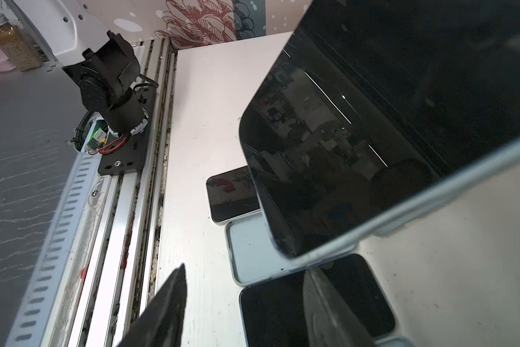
* **lateral correction for the phone at <271, 301>:** Right by 1 inch
* **fingers to the phone at <271, 301> forward along the tool axis:** 4 inches
